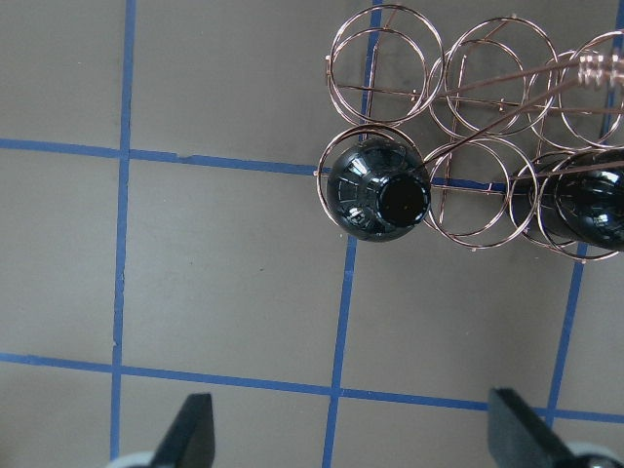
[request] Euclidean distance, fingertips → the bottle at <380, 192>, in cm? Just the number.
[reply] 9.6
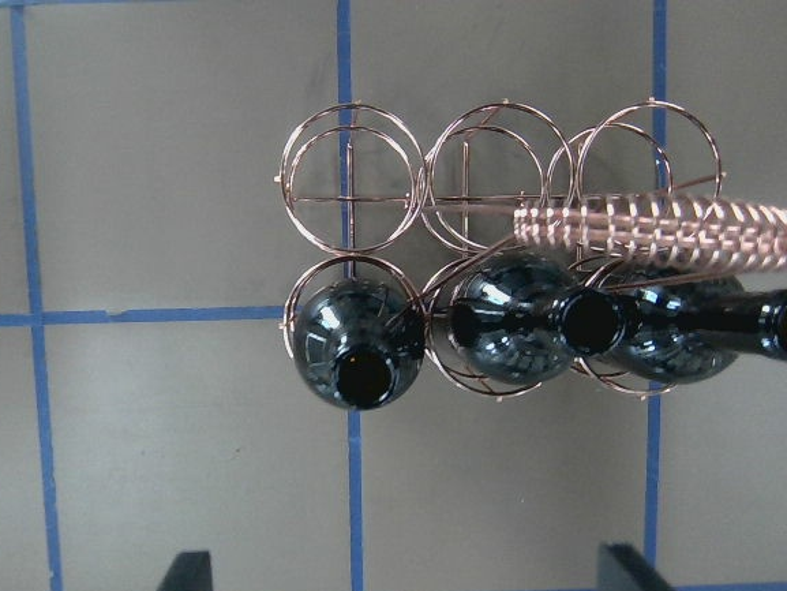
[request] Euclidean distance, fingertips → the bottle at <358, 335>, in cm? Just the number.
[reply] 11.2
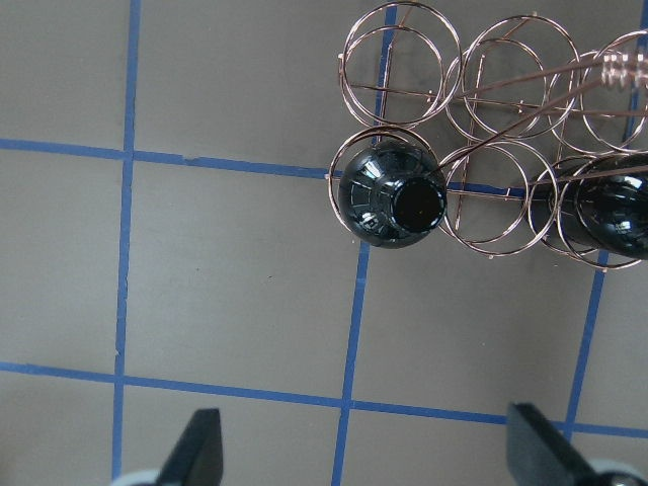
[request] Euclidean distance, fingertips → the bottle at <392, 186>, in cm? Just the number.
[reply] 10.9
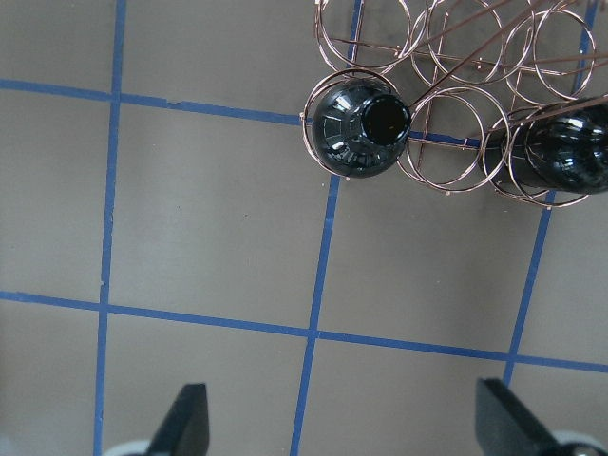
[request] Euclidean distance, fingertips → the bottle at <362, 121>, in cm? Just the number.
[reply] 13.1
